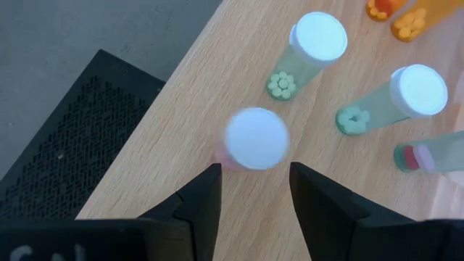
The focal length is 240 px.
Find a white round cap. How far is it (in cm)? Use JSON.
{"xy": [417, 85], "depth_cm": 11.0}
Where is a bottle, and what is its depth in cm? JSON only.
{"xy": [317, 39], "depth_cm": 10.7}
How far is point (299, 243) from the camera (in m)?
0.147
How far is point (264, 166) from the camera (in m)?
0.092
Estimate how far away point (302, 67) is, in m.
0.118
